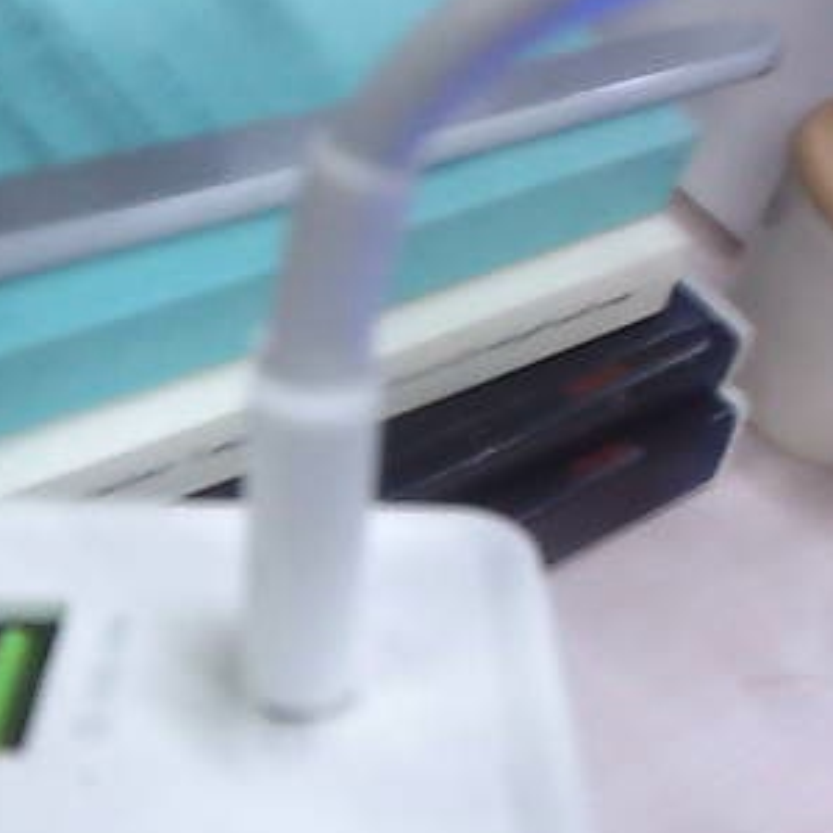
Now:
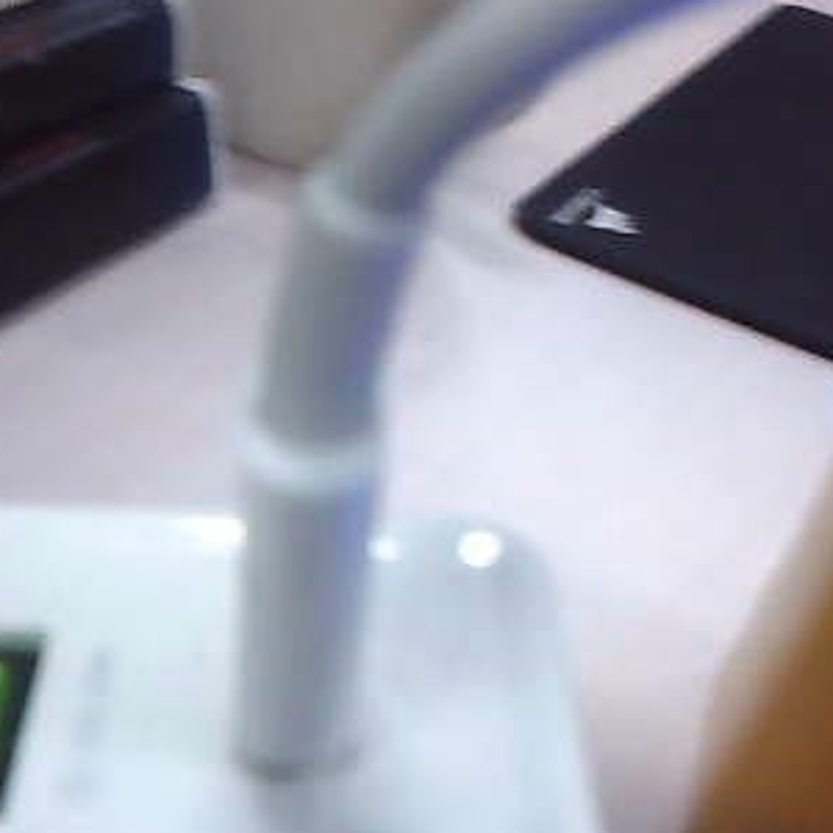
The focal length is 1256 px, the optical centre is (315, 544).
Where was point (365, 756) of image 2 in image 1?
moved
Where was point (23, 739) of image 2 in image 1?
moved
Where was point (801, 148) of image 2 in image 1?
out of view
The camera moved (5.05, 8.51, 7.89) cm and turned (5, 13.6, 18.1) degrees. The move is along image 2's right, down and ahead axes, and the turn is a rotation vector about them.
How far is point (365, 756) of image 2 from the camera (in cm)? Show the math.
In image 1: it moved, so can't triangulate
Depth ~ 7.2 cm
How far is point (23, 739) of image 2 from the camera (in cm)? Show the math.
In image 1: it moved, so can't triangulate
Depth ~ 7.2 cm
